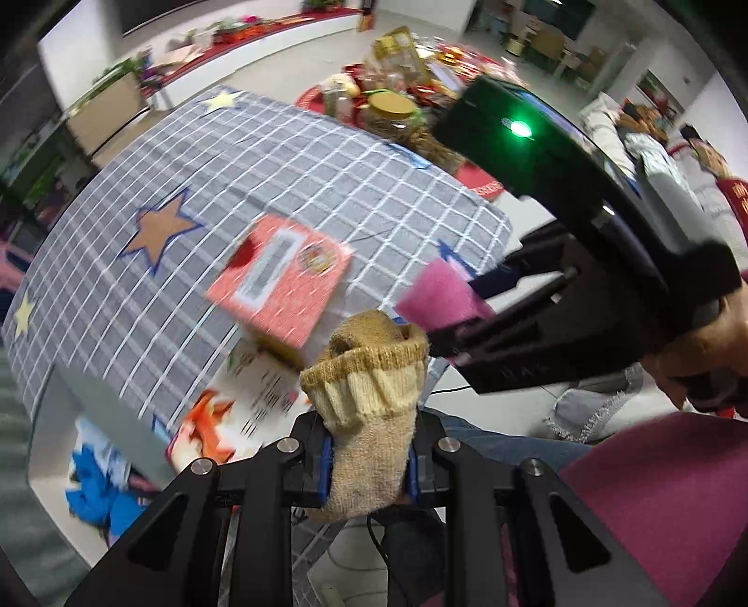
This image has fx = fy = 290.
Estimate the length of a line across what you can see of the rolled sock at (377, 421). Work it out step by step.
Real size ≈ 3.2 cm
Opposite edges: (314, 408), (415, 429)
Apparent size = sqrt((415 - 314)^2 + (429 - 408)^2) = 103 px
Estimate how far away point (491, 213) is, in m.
0.407
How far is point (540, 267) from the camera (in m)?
0.155
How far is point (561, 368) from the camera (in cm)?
8.5
